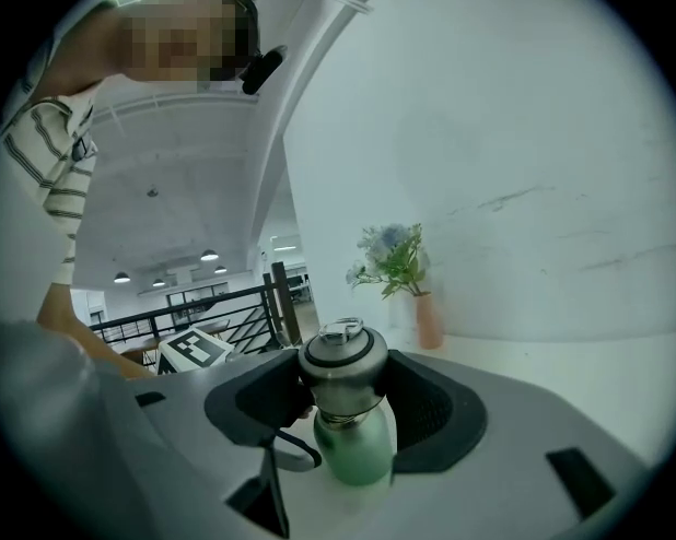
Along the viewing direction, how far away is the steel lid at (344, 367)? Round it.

approx. 3 inches

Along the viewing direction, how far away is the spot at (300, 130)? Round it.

approx. 32 inches

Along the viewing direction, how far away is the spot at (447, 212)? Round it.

approx. 13 inches

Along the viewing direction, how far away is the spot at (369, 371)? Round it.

approx. 3 inches

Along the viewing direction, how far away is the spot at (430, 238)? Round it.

approx. 15 inches

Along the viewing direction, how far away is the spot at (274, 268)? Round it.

approx. 84 inches

